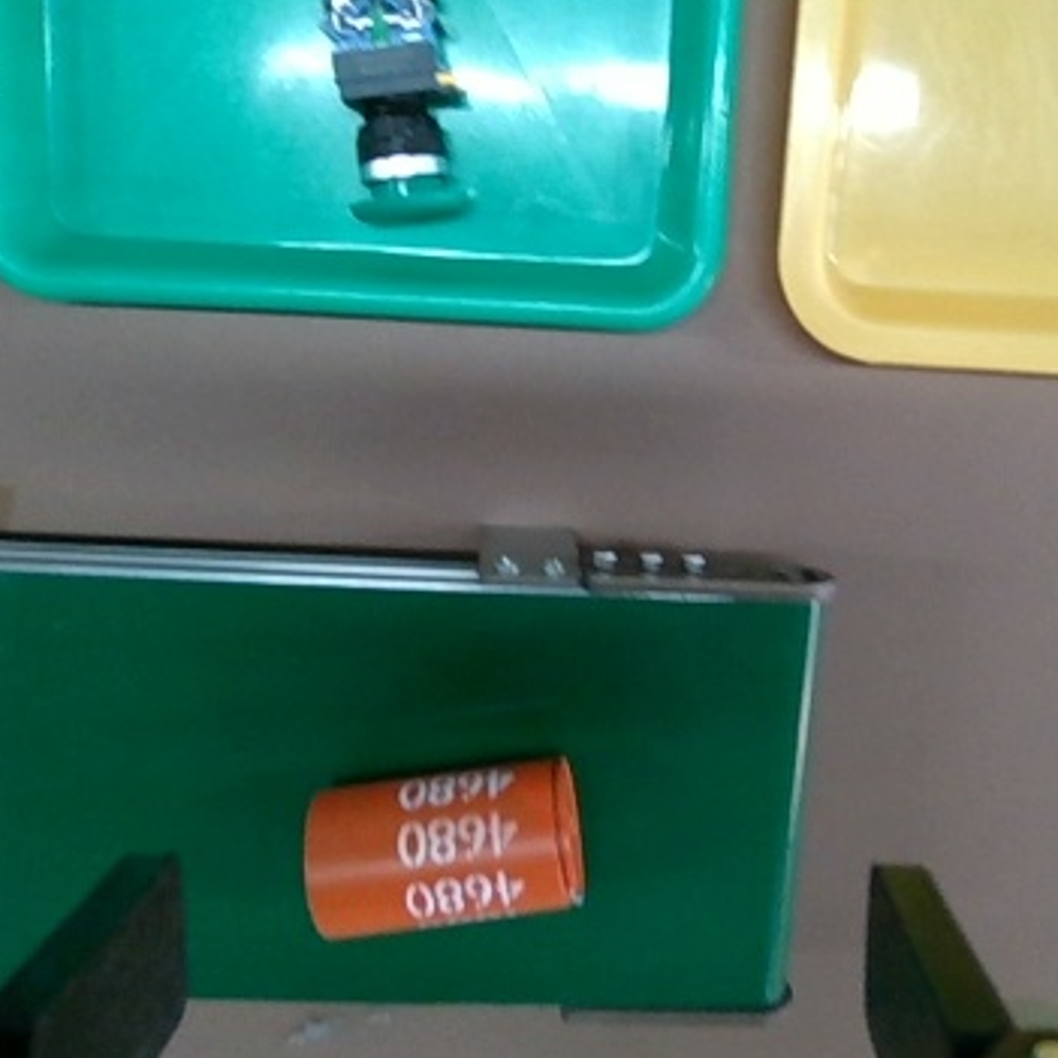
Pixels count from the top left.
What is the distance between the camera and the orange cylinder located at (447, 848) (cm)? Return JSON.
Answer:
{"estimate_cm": 36.3}
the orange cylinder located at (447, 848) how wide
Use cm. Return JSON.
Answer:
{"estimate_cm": 4.8}
